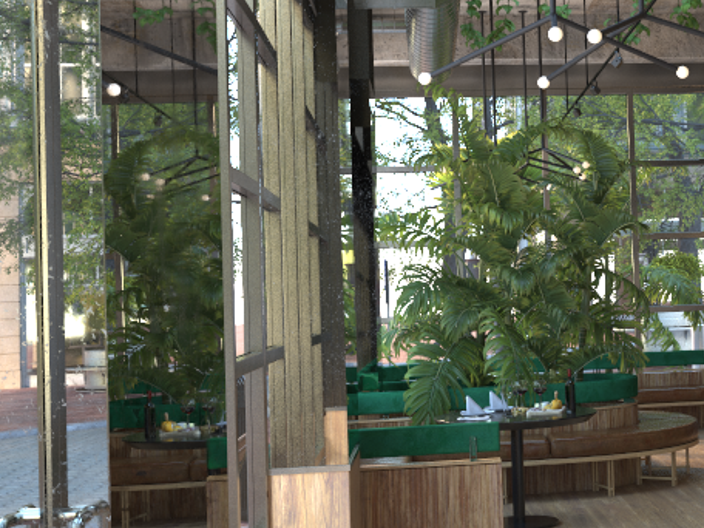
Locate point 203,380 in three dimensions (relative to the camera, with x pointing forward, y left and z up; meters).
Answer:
(2.64, 0.26, -0.21)

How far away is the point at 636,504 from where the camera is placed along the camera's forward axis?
9802 mm

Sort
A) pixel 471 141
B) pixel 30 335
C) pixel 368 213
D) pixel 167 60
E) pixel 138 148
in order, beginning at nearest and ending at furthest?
pixel 30 335
pixel 138 148
pixel 167 60
pixel 368 213
pixel 471 141

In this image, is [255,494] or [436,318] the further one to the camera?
[436,318]

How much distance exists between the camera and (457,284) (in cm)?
1140

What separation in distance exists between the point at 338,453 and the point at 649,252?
881 centimetres

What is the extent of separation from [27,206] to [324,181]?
16.3 ft

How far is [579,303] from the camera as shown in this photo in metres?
11.8

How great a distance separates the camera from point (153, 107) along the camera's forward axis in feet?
7.38

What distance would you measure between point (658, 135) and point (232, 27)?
9.31 metres

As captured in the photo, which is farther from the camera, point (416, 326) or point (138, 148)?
point (416, 326)

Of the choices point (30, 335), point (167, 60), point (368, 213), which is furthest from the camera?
point (368, 213)

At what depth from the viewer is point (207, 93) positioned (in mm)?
2793

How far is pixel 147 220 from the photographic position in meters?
2.18

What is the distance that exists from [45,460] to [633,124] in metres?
13.6

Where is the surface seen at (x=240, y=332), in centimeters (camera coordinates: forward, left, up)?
(648, 49, -31)

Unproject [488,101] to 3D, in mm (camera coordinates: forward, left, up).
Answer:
(15073, -1474, 1788)

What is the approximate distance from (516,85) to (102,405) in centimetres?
1340

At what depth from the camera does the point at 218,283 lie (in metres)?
2.86

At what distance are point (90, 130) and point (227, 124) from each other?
3975mm

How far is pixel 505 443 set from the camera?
10172mm

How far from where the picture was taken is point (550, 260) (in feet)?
35.4

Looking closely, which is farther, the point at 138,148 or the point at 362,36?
the point at 362,36
